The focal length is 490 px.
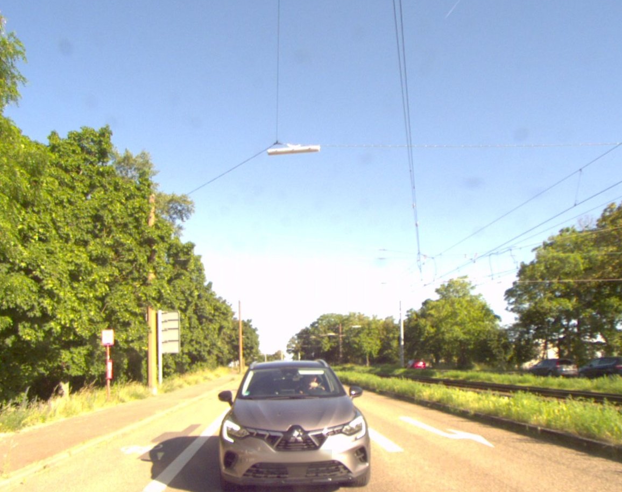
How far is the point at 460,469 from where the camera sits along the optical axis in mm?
6873

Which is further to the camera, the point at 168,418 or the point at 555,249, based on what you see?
the point at 555,249

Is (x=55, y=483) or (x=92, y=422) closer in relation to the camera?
(x=55, y=483)

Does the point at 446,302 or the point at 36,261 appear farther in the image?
the point at 446,302

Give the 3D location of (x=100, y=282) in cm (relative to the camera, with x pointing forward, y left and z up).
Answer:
(1351, 595, -101)

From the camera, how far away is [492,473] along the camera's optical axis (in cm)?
670

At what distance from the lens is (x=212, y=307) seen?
151ft

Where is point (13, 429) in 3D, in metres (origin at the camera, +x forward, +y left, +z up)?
(10.80, 7.33, -4.37)

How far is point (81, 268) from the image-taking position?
13.0 metres

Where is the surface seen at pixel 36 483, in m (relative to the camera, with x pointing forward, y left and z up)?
(6.50, 4.18, -3.49)

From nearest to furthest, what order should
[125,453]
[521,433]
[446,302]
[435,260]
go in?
[125,453], [521,433], [435,260], [446,302]

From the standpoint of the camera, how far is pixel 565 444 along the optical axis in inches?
320

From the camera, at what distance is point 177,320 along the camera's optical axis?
2961cm

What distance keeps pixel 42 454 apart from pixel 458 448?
308 inches

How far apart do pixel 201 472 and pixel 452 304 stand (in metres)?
68.8

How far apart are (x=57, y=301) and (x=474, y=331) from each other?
218 ft

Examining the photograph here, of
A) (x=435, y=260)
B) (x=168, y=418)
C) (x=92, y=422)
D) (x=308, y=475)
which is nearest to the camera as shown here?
(x=308, y=475)

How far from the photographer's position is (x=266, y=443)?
4921 millimetres

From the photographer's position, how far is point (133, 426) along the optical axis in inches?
485

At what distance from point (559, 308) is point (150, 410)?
42933 mm

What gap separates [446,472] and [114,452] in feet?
20.6

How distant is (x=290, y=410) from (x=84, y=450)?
5.49 m

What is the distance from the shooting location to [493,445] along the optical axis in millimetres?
8866
